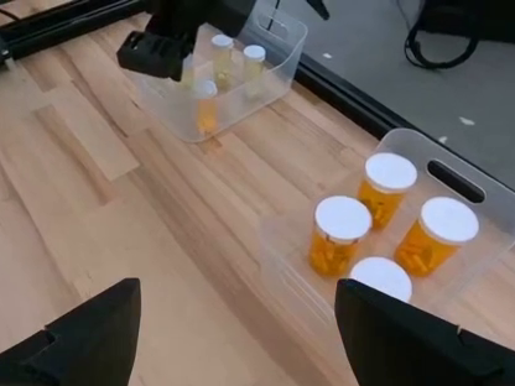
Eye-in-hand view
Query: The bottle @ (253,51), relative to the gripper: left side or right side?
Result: right
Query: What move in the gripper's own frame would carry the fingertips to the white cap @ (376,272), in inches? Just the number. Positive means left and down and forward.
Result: -4.7, 3.3, 7.0
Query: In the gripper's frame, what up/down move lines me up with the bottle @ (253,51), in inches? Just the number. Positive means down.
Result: -3.3
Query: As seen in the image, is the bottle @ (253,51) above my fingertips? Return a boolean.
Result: True
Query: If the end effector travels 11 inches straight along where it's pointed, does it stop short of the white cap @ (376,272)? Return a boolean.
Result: False
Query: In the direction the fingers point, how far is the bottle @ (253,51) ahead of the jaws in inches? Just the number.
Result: 17.2
